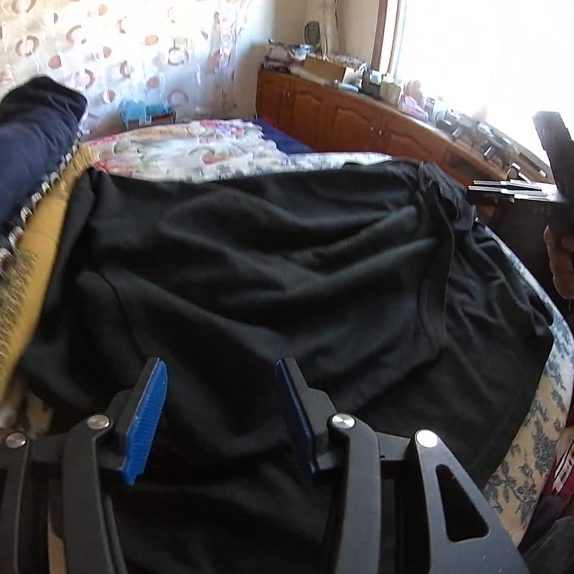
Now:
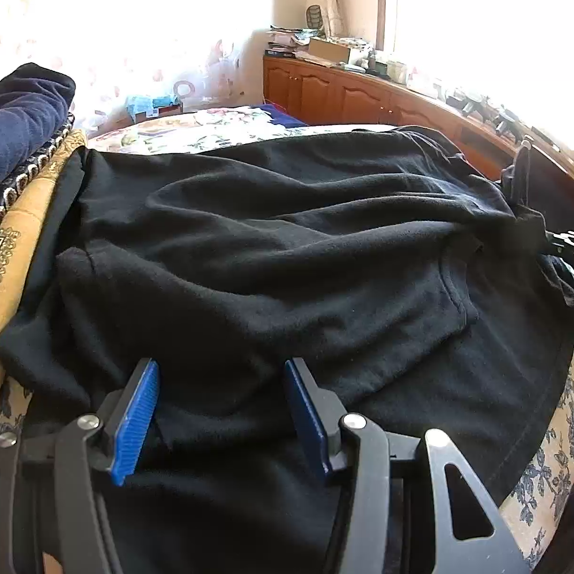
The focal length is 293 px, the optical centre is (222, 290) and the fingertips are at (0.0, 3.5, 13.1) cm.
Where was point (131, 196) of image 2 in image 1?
[141, 220]
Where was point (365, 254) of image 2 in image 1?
[353, 288]
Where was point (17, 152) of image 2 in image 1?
[35, 173]
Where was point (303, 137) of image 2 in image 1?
[301, 172]
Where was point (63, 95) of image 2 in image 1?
[75, 112]
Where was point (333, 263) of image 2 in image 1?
[325, 297]
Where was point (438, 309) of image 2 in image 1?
[413, 340]
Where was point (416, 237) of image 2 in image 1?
[397, 271]
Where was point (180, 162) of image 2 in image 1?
[186, 190]
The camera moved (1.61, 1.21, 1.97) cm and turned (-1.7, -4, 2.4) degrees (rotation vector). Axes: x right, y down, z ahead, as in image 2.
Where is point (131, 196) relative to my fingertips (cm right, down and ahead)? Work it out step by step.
Match in image 1: (141, 220)
Lens distortion: too large to triangulate
Estimated depth ≈ 18.9 cm
Right of the camera ≈ -6.4 cm
Down from the camera ≈ -6.6 cm
From the fingertips = (right, down, depth) − fingertips = (-6.4, -6.6, 18.9) − (0.0, 3.5, 13.1) = (-6.4, -10.1, 5.8) cm
Between the fingers? no
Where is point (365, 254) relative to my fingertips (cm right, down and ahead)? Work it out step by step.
Match in image 1: (353, 288)
Lens distortion: too large to triangulate
Estimated depth ≈ 14.2 cm
Right of the camera ≈ 7.6 cm
Down from the camera ≈ -1.9 cm
From the fingertips = (right, down, depth) − fingertips = (7.6, -1.9, 14.2) − (0.0, 3.5, 13.1) = (7.6, -5.4, 1.1) cm
Between the fingers? no
